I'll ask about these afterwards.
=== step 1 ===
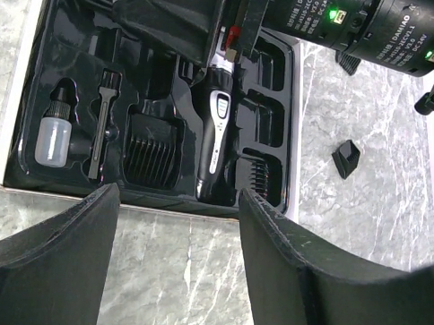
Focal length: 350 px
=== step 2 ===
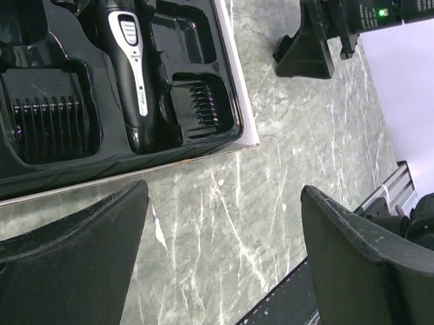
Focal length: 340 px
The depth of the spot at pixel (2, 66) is 19.2 centimeters.
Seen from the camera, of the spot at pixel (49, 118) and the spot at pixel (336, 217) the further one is the spot at pixel (49, 118).
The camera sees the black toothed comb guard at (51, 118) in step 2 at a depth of 20.3 centimeters.
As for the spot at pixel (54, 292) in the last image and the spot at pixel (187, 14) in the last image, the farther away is the spot at pixel (187, 14) in the last image.
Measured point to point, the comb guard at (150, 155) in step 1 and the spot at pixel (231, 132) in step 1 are 9.1 centimeters apart.
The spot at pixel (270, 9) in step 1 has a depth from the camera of 20.4 centimeters.
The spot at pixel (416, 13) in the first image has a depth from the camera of 19.0 centimeters.
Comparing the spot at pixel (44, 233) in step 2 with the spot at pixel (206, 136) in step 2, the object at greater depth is the spot at pixel (206, 136) in step 2.
